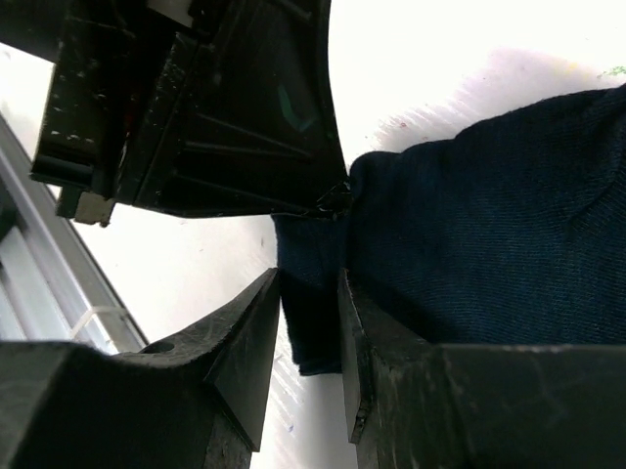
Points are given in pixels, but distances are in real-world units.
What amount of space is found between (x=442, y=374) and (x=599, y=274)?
0.117m

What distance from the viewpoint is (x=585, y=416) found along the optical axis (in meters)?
0.030

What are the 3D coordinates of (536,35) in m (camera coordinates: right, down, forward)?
(0.087, -0.080, 0.154)

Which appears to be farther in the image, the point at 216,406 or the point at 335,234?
the point at 335,234

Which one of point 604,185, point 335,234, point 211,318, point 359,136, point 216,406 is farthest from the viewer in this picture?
point 359,136

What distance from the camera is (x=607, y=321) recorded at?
11.8 cm

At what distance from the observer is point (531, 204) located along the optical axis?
132 mm

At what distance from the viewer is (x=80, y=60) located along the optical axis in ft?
0.220

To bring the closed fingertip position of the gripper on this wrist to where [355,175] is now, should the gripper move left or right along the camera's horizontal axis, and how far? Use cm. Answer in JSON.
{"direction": "right", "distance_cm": 1.9}

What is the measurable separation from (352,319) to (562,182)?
90 millimetres

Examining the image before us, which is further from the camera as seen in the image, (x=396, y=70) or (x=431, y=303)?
(x=396, y=70)

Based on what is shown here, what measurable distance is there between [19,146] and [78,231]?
0.366 feet

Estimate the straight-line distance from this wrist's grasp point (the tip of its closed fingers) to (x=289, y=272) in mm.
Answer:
9

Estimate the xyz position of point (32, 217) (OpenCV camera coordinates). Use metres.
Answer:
(-0.190, -0.010, 0.251)

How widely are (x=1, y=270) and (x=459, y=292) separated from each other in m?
0.283

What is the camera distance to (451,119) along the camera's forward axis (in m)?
0.160

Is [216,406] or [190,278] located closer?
[216,406]

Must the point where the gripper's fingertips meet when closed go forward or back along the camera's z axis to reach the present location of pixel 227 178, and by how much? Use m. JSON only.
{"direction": "back", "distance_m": 0.031}

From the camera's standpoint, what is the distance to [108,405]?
4.2 cm

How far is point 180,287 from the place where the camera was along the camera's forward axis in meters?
0.192

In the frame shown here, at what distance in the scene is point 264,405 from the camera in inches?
4.98

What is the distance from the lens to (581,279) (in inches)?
4.85

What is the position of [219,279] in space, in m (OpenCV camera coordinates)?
(-0.049, 0.023, 0.184)

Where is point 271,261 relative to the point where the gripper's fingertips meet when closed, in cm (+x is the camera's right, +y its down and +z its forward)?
(-1.7, -0.5, 2.7)

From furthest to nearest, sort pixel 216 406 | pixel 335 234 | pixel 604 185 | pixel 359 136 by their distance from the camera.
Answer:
pixel 359 136, pixel 335 234, pixel 604 185, pixel 216 406

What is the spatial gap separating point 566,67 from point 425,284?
10.0 centimetres

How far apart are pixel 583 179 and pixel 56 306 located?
0.872ft
